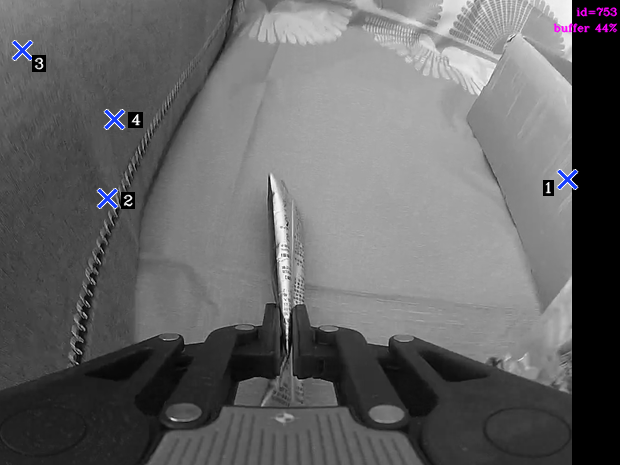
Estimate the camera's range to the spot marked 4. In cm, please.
16.0 centimetres

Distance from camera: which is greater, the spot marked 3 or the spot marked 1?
the spot marked 1

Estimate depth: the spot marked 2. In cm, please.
16.4 centimetres

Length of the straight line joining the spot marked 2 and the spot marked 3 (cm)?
9.1 centimetres

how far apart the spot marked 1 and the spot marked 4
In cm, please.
31.7 centimetres

